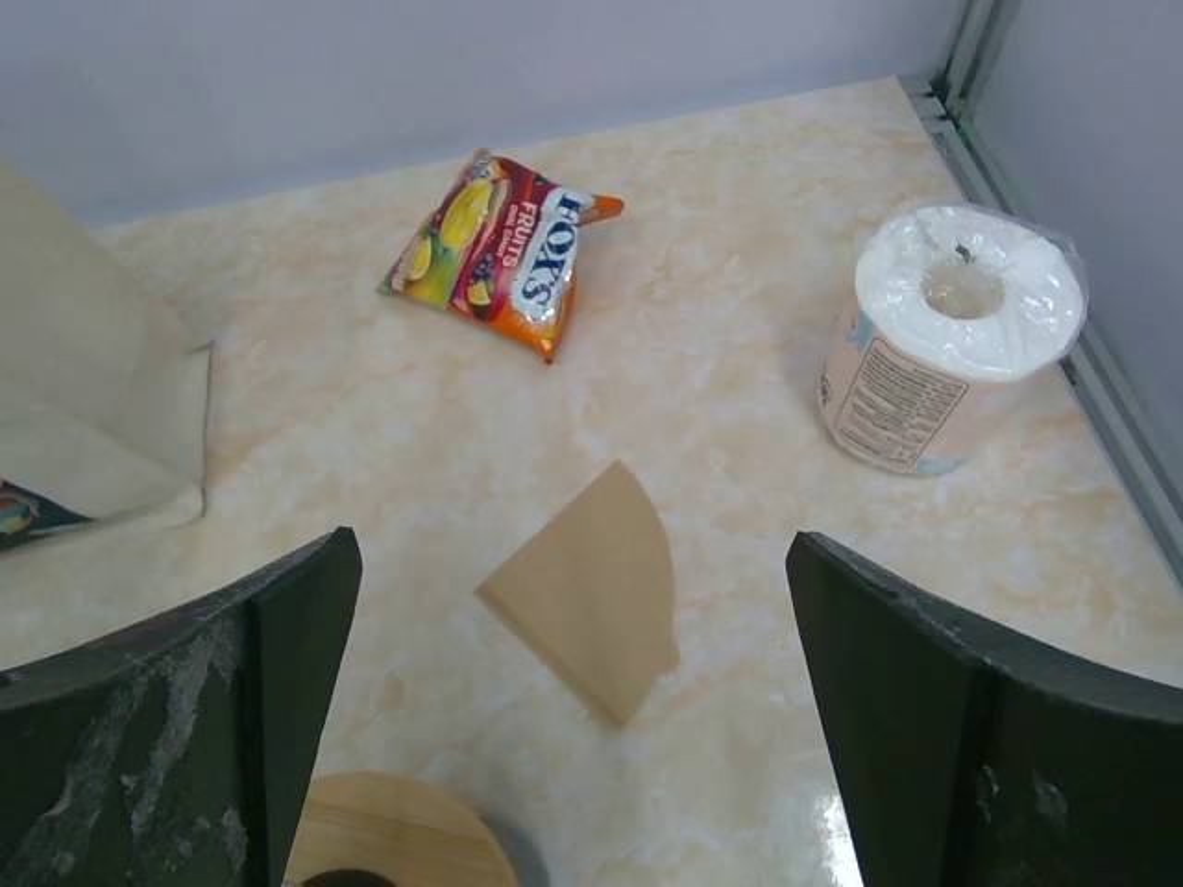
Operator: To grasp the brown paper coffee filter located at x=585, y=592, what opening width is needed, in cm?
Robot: 10.8 centimeters.
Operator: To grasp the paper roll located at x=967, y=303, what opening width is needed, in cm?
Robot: 9.2 centimeters.
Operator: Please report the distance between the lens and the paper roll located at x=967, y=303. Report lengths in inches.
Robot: 13.9 inches.
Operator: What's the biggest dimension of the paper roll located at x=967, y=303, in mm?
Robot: 142 millimeters.
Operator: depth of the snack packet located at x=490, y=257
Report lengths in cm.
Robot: 48.6 centimeters.
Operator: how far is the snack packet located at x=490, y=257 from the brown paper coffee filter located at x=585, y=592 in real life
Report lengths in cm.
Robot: 23.1 centimeters.
